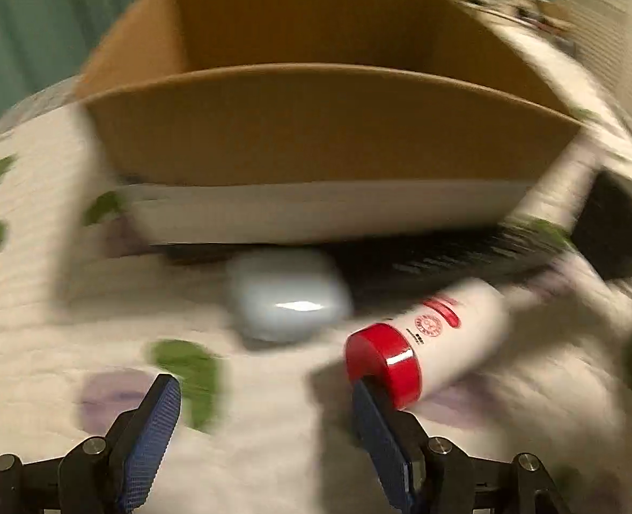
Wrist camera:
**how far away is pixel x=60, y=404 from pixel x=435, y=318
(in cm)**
16.2

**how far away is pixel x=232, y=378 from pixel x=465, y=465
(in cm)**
10.1

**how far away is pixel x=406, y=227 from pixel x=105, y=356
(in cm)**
15.6

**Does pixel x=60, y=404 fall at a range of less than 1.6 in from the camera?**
no

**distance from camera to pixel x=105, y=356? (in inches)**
4.8

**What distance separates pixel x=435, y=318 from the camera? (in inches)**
4.6

